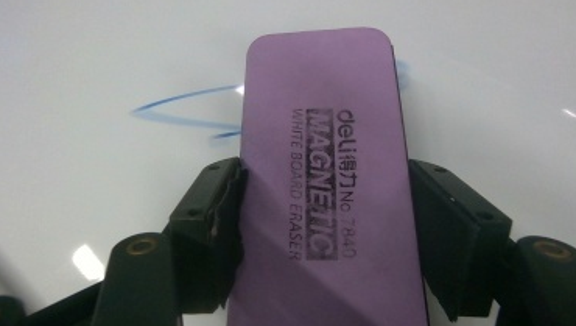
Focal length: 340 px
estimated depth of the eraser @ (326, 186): 3 inches.
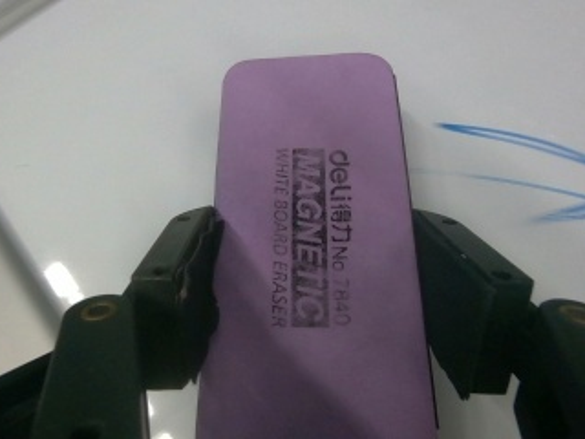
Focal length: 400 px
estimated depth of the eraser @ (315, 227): 3 inches.
